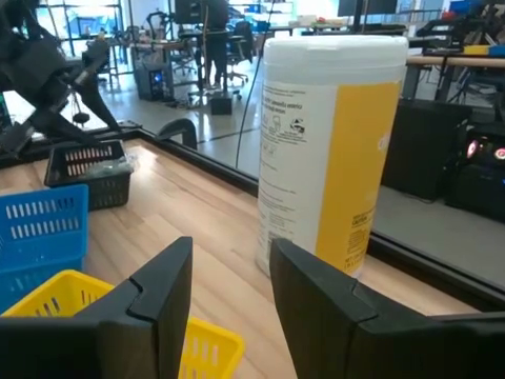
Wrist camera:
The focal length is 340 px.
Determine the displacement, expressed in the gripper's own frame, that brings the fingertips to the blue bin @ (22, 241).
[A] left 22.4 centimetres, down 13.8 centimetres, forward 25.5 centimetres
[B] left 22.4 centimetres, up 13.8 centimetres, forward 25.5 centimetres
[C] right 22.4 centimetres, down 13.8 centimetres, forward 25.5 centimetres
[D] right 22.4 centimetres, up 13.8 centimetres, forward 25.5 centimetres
A
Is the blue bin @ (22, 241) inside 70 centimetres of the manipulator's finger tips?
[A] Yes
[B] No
A
